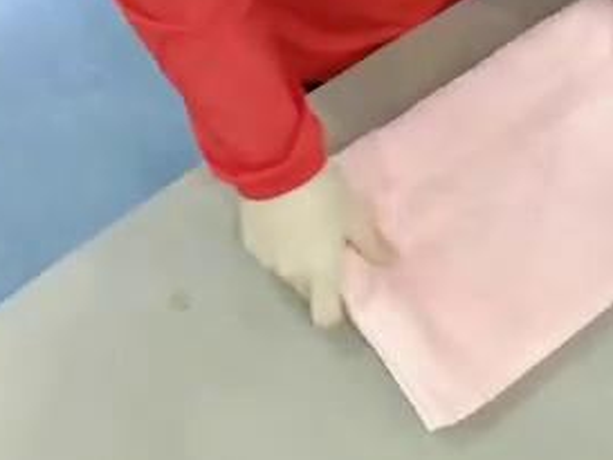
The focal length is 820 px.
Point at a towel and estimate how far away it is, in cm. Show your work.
Location: (544, 198)
Edges: (438, 90), (607, 305)
Size in pixels = √((607 − 438)² + (305 − 90)²) = 273 px
True size ≈ 24.7 cm
Depth = focal length × true size ÷ size in pixels = 820 × 24.7 ÷ 273 = 74.2 cm
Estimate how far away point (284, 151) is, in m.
0.58
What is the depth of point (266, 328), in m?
0.69
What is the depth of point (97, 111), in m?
1.79
